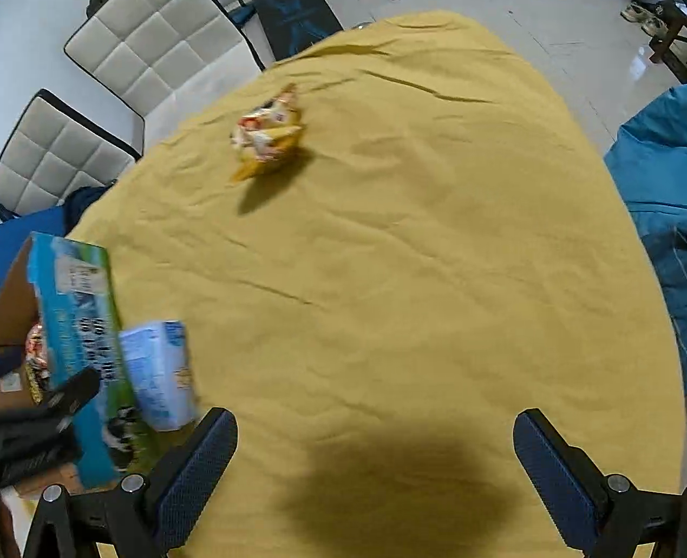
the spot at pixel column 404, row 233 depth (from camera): 24.2 cm
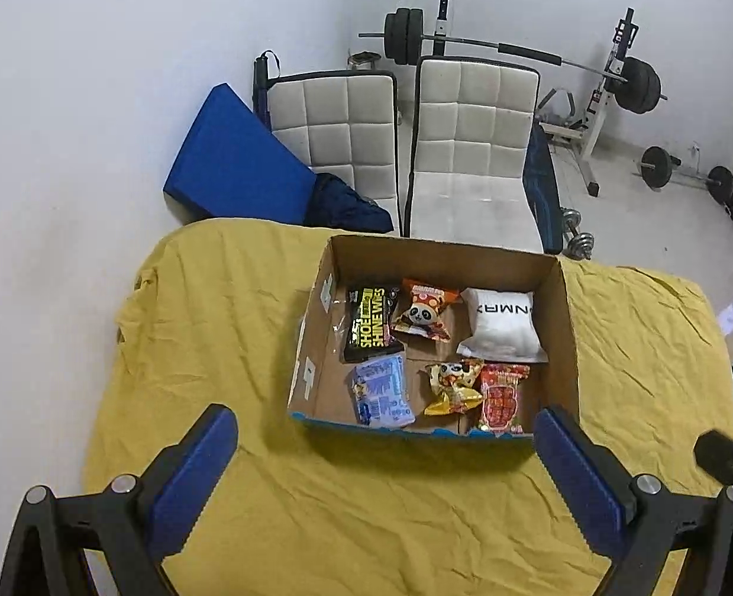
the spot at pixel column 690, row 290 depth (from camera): 61.1 cm
